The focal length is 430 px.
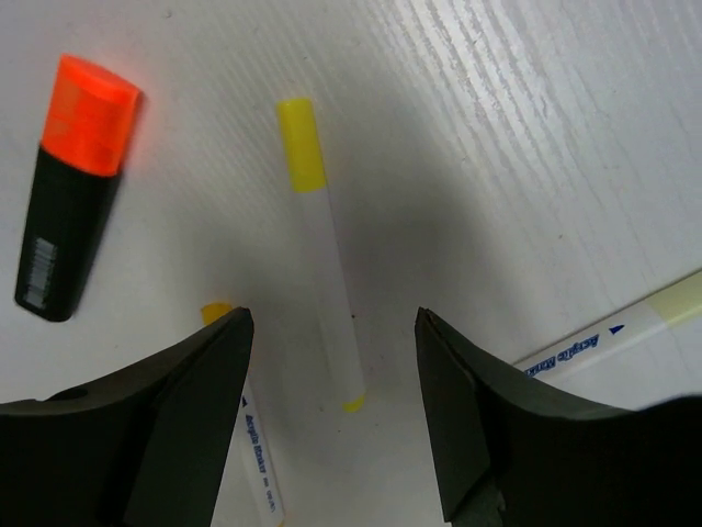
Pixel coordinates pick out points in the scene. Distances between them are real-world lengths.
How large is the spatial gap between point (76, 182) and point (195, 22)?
70 millimetres

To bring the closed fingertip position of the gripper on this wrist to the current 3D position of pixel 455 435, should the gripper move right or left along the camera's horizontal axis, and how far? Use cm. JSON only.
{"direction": "right", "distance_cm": 3.0}

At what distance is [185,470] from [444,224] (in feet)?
0.365

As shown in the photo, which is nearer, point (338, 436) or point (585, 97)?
point (585, 97)

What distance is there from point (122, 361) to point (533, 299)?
17.9 centimetres

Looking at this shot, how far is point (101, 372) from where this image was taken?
199 millimetres

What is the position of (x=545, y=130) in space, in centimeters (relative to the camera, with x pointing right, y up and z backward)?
(6.4, 4.6, -14.0)

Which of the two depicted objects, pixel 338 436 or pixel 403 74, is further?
pixel 338 436

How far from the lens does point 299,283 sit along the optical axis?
17.0 centimetres

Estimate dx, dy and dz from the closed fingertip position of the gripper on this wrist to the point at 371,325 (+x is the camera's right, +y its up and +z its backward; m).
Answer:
(0.014, -0.006, -0.023)

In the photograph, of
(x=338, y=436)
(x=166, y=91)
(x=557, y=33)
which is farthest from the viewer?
(x=338, y=436)

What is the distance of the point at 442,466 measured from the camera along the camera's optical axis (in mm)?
108

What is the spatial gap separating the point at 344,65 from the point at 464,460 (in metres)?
0.122

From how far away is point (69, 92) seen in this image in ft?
0.460

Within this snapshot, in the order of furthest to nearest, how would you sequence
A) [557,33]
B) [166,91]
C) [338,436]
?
[338,436], [166,91], [557,33]

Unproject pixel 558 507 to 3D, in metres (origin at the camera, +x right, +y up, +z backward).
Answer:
(0.027, -0.031, -0.056)

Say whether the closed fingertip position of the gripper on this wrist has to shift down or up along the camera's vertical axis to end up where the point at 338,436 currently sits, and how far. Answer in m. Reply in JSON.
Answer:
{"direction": "down", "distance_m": 0.059}

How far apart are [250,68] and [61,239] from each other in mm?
96

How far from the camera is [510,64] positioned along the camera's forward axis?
0.442 ft

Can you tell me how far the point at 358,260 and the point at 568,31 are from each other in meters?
0.100

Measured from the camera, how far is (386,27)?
0.445 feet

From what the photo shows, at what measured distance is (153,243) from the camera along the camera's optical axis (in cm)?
17.2

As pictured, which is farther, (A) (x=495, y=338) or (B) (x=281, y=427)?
(B) (x=281, y=427)

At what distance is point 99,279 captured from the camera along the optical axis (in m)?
0.182

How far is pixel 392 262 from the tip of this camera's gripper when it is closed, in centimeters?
3.2

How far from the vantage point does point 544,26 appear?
0.130 meters

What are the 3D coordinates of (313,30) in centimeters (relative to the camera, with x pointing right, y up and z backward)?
(-1.2, 7.8, -13.9)
